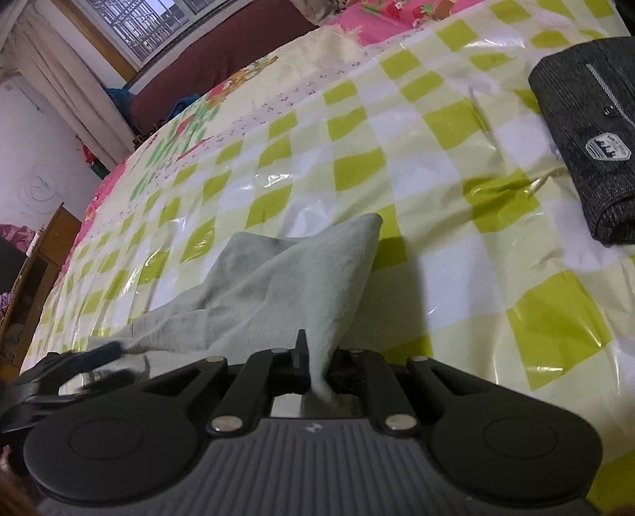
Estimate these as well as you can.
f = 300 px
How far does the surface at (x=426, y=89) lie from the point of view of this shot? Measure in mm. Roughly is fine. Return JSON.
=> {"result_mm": 300}
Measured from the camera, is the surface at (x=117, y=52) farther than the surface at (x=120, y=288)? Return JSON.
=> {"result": true}
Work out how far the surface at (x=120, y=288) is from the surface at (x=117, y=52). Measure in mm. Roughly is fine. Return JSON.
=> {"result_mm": 2598}
